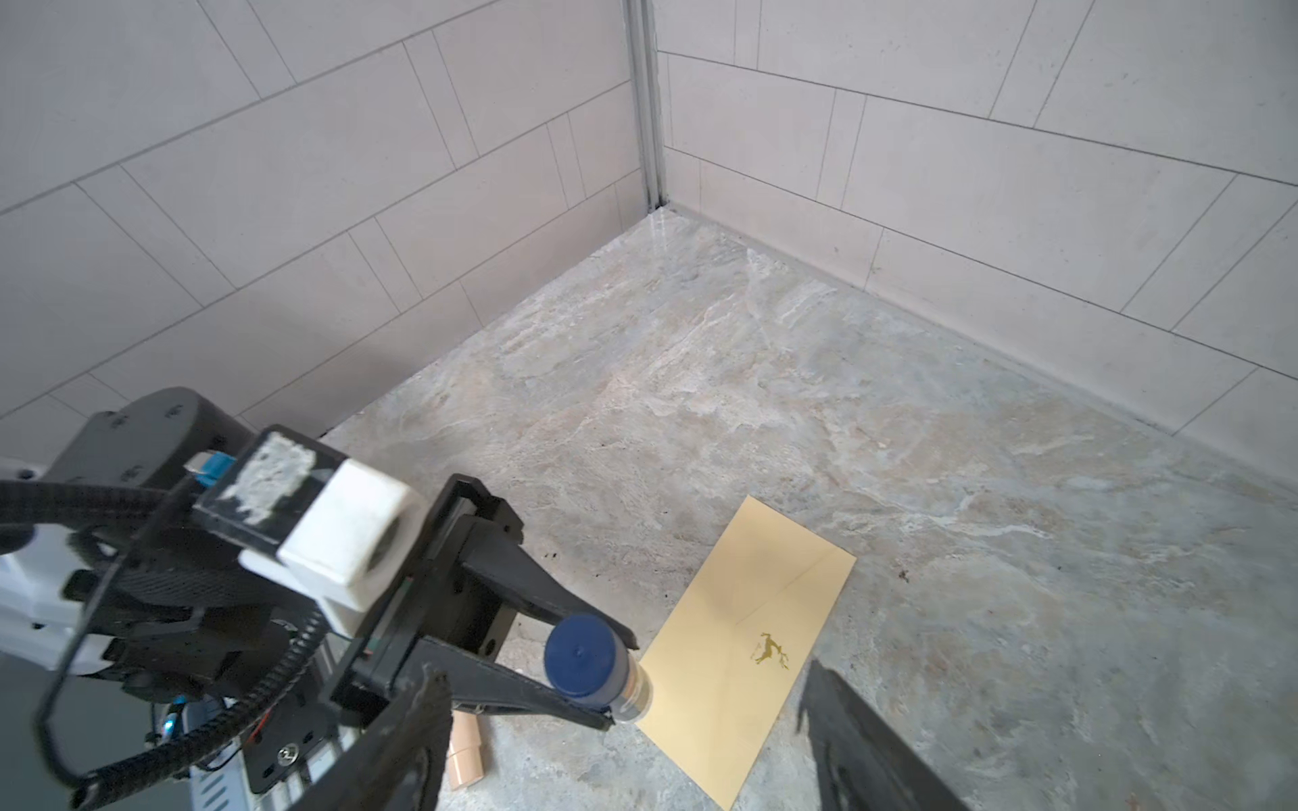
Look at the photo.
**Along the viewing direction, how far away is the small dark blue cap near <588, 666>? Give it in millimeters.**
151

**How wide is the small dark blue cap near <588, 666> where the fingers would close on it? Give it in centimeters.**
3.1

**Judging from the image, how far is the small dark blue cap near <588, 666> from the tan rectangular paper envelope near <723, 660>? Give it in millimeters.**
273

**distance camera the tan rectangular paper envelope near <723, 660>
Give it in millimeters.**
385

